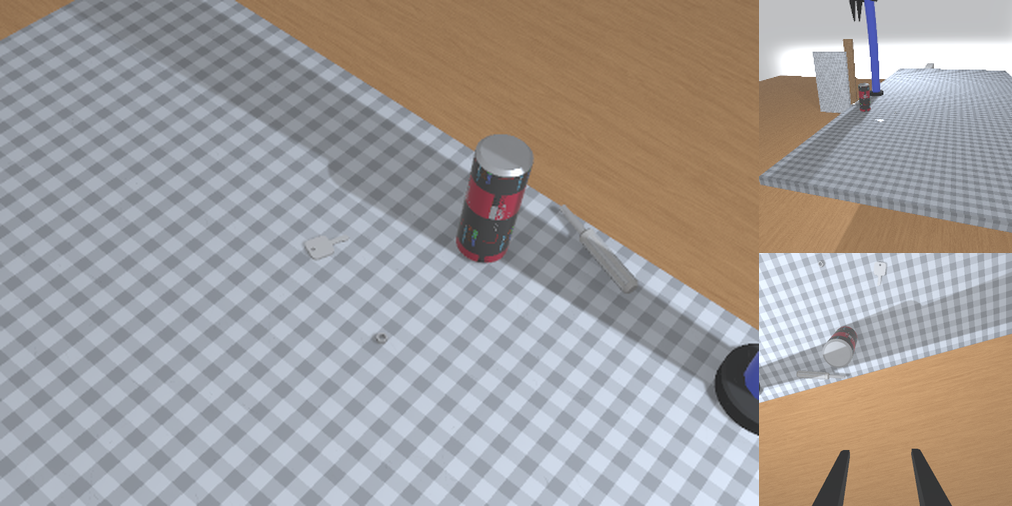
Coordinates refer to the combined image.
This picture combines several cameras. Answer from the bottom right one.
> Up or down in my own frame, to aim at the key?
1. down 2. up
2
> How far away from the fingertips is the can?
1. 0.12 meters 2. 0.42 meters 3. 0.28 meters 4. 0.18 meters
3
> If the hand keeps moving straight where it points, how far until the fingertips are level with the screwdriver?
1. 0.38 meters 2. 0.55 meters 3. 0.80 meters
1
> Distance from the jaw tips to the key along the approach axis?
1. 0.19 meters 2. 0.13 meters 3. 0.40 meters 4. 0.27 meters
3
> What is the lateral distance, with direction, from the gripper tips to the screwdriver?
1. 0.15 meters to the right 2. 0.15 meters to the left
2
